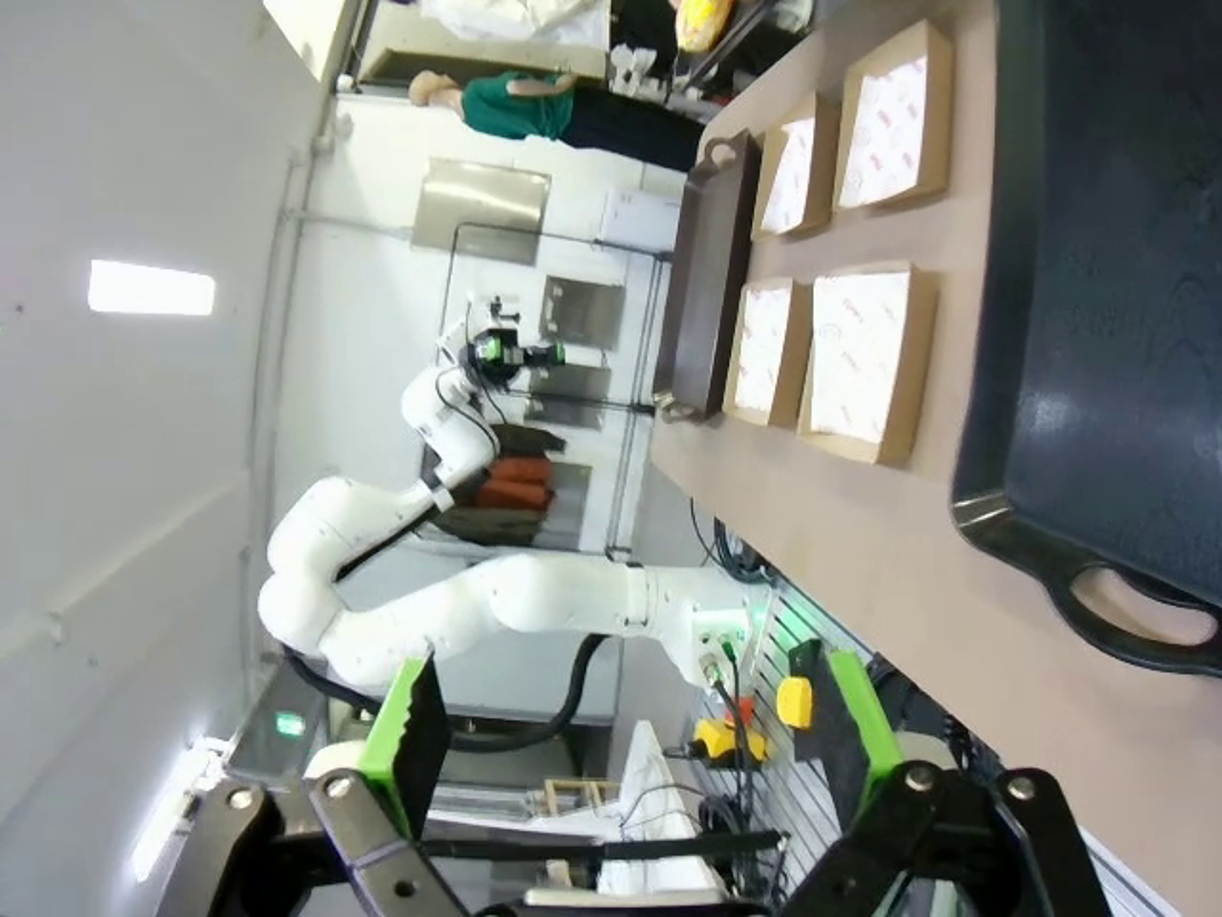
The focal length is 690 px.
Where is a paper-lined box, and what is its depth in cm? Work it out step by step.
Position in the image: (770, 352)
Edges: (759, 422), (781, 279)
Size in pixels = sqrt((781 - 759)**2 + (422 - 279)**2) = 145 px
Physical size ~ 14.4 cm
Distance = focal length * physical size / size in pixels = 690 * 14.4 / 145 = 68.5 cm
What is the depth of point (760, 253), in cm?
78.1
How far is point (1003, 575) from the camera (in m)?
0.356
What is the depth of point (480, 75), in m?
4.185
